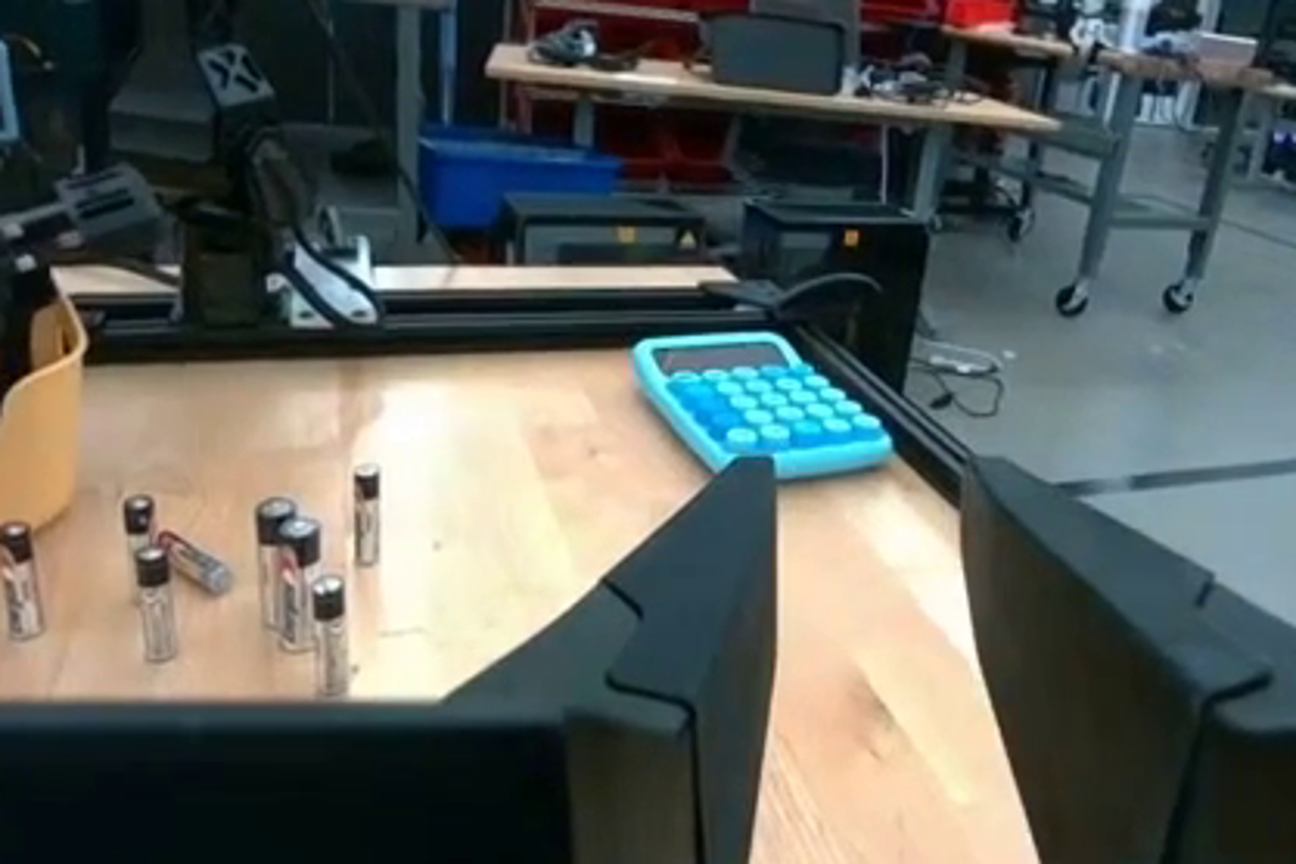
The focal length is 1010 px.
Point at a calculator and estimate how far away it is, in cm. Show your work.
Position in the image: (747, 399)
Edge pixels: (654, 405), (859, 405)
Apparent span = 859 - 654 = 205 px
Physical span ≈ 11.6 cm
Distance from the camera = focal length * physical span / apparent span = 1010 * 11.6 / 205 = 57.2 cm
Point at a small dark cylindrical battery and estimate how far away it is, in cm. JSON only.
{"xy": [278, 508], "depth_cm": 37.1}
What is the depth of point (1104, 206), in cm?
363.1
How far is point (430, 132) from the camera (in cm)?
284.1
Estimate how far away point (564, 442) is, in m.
0.553
